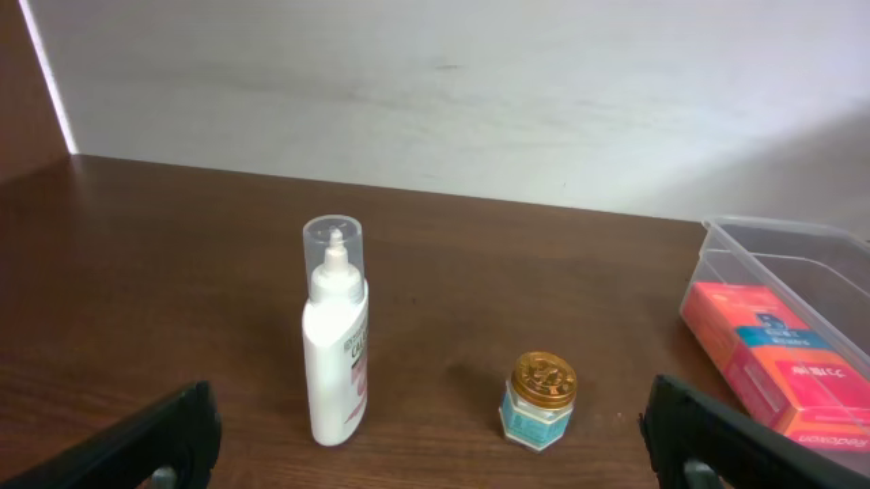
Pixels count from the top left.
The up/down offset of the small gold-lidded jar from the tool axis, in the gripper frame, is 13 centimetres down.
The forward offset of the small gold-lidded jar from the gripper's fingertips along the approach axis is 12 centimetres.
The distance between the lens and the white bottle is 23 centimetres.
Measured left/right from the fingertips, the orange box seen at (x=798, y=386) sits 24 centimetres right.
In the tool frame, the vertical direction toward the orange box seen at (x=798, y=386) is down.
